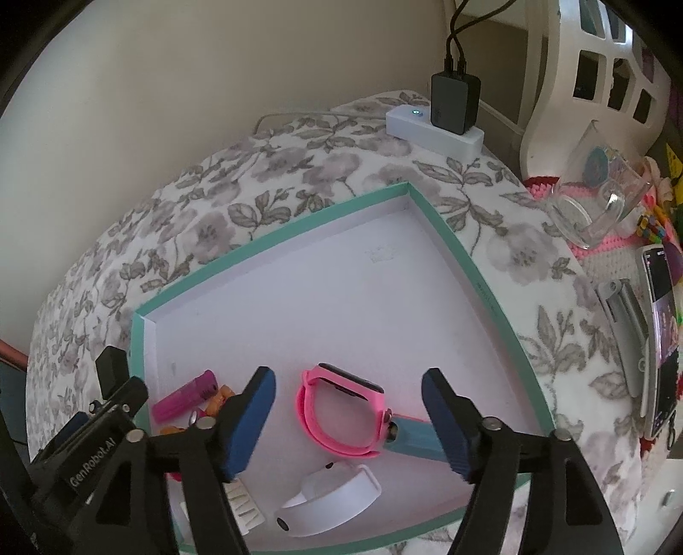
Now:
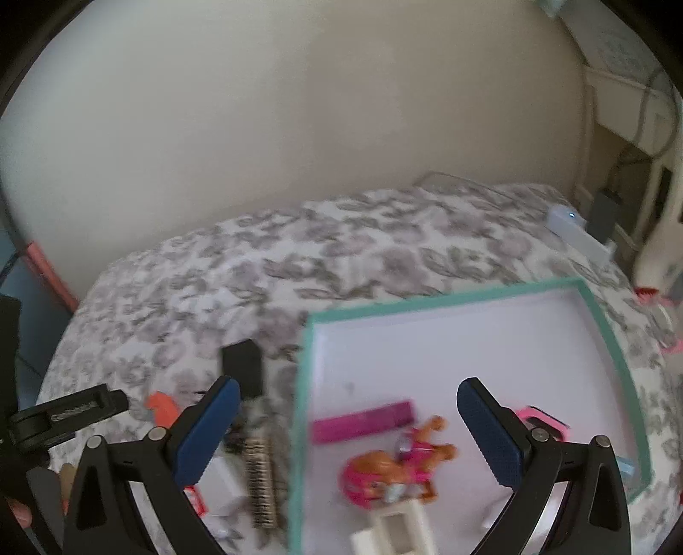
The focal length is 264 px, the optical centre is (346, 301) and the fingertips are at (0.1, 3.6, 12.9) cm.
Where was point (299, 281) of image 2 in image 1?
[143, 277]
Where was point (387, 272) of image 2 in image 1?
[201, 241]
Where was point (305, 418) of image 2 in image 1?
[148, 404]
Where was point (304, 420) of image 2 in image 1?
[147, 406]
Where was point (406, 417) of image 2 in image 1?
[206, 389]
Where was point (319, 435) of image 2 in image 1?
[156, 418]
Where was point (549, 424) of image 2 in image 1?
[345, 387]
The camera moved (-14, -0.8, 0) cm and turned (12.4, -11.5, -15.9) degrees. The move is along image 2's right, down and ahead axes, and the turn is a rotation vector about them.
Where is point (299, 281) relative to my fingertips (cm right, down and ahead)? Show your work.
In image 1: (143, 277)
Lens distortion: too large to triangulate
Depth by eye ~ 32.4 cm
Right of the camera = (x - centre x) * depth / focal length = (299 - 346) * 32.4 / 264 = -5.8 cm
Down from the camera = (y - centre y) * depth / focal length = (281 - 301) * 32.4 / 264 = -2.5 cm
From the fingertips = (right, down, depth) - fingertips = (-5.8, -2.5, 32.4) - (0.1, 3.6, 12.9) = (-5.9, -6.1, 19.5) cm
Between the fingers? no
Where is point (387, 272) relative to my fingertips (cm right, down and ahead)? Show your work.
In image 1: (201, 241)
Lens distortion: too large to triangulate
Depth by eye ~ 30.1 cm
Right of the camera = (x - centre x) * depth / focal length = (387 - 346) * 30.1 / 264 = 4.7 cm
Down from the camera = (y - centre y) * depth / focal length = (272 - 301) * 30.1 / 264 = -3.3 cm
From the fingertips = (right, down, depth) - fingertips = (4.7, -3.3, 30.1) - (0.1, 3.6, 12.9) = (4.6, -6.9, 17.2) cm
Between the fingers? no
